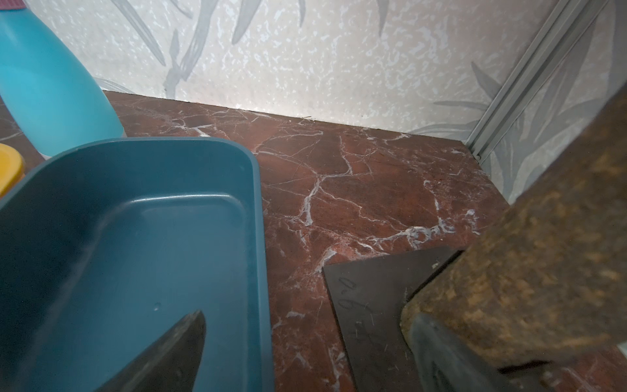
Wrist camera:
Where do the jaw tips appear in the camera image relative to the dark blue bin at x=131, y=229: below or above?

In the camera image, the jaw tips are below the dark blue bin at x=131, y=229.

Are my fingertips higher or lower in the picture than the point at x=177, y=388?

In the picture, the fingertips appear higher than the point at x=177, y=388.

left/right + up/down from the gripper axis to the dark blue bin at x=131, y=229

You'd move 0.17 m to the left and 0.03 m down.

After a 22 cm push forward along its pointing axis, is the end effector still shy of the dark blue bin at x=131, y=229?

no

